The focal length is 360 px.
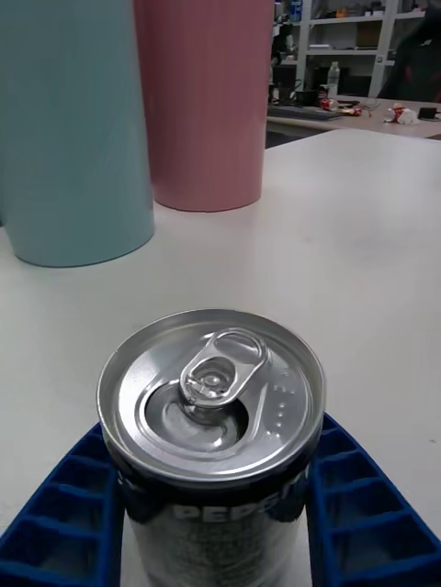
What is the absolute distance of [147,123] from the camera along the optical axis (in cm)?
40.7

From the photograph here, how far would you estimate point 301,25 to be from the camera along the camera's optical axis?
6.296m

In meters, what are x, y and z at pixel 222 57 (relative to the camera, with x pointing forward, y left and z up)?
(0.352, -0.004, 0.235)

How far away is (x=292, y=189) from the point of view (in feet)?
1.687

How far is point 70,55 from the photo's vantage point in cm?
24.9

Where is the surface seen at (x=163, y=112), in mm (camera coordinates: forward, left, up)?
(388, 61, 198)

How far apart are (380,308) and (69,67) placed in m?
0.287

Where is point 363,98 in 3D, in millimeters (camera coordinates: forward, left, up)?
(2275, -917, 1254)

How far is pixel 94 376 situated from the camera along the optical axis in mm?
220

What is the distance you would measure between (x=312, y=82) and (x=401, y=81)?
472.6 centimetres

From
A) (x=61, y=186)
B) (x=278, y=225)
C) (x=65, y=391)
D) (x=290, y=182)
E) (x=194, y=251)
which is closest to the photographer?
(x=65, y=391)

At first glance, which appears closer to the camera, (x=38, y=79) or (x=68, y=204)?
(x=38, y=79)

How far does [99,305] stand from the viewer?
0.285m

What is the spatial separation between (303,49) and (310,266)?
7688 mm

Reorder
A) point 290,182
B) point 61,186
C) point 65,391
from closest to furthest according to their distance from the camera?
point 65,391 → point 61,186 → point 290,182

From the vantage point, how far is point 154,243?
0.376 meters

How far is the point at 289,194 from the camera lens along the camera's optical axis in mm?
496

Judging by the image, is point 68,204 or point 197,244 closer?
point 68,204

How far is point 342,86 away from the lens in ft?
21.095

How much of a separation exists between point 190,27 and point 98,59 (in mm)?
124

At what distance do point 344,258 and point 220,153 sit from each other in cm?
18.3

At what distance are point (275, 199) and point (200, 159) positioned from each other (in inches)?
4.91

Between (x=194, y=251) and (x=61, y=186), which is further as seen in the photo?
(x=194, y=251)
